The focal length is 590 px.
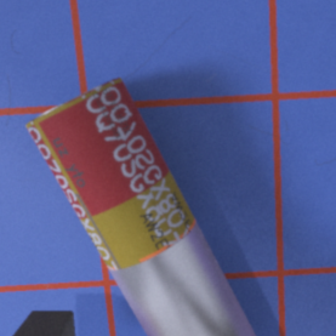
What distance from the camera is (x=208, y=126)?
0.13 m

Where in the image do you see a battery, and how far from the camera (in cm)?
(151, 243), 11.6 cm

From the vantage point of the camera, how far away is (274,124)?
130 millimetres

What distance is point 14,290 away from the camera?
143 mm

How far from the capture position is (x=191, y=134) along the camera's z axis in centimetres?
13.2
